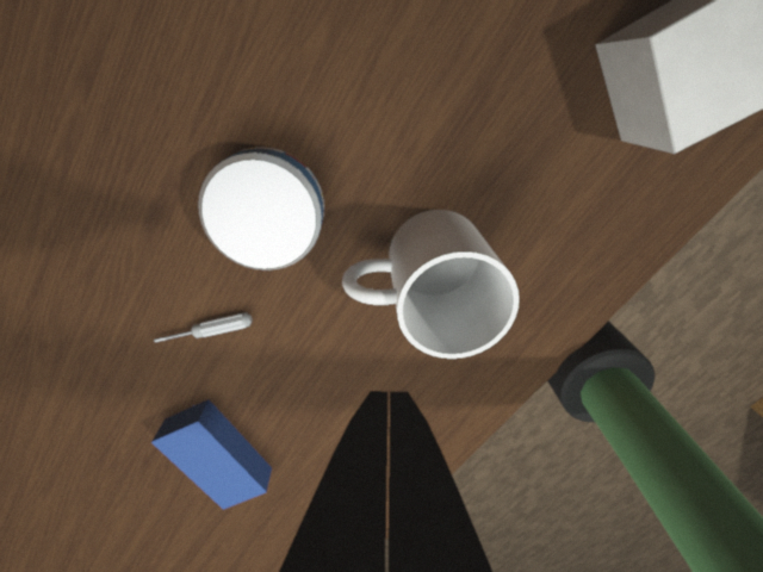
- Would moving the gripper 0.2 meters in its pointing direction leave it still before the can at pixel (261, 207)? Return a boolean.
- false
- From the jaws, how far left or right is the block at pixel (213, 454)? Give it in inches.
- 6.6 inches left
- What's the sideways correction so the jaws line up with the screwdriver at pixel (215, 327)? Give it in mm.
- 149 millimeters left
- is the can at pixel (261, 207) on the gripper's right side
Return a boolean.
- false
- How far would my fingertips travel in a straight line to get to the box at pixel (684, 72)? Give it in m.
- 0.253 meters
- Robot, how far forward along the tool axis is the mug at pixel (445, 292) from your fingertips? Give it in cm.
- 20.2 centimeters
